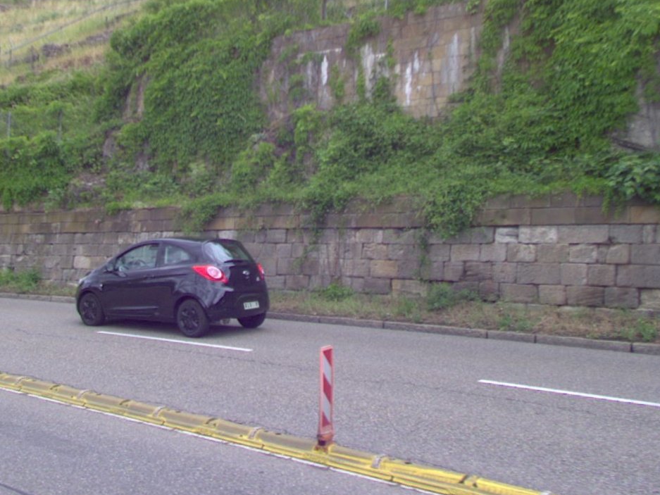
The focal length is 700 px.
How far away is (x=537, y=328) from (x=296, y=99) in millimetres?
7437

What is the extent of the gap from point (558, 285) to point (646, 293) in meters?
1.12

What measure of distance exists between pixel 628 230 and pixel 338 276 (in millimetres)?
4761

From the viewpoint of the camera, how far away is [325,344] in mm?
10031

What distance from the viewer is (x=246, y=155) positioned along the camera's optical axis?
605 inches

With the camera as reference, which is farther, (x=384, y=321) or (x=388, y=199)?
(x=388, y=199)

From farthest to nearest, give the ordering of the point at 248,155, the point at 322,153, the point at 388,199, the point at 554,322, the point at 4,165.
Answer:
the point at 4,165, the point at 248,155, the point at 322,153, the point at 388,199, the point at 554,322

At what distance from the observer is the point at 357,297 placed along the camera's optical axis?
12.6 meters

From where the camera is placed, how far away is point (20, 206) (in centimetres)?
1802

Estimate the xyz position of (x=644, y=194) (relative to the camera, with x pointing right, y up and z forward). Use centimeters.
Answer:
(425, 71, 1025)

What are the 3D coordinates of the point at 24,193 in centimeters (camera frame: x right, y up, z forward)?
(-812, 138, 1780)

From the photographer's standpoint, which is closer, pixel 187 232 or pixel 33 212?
pixel 187 232

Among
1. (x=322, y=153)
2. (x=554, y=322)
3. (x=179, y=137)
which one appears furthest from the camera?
(x=179, y=137)

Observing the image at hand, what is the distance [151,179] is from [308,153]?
471 centimetres

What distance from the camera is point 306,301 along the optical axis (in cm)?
1021

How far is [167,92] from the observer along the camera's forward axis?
1731 centimetres

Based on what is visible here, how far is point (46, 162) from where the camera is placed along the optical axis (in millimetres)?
17846

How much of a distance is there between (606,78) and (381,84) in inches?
179

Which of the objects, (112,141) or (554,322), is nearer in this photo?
(554,322)

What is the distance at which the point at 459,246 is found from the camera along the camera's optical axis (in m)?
11.8

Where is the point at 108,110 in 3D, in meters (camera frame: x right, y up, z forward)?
(-6.40, 3.86, 19.62)

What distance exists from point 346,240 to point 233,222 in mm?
2659

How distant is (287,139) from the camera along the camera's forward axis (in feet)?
49.7
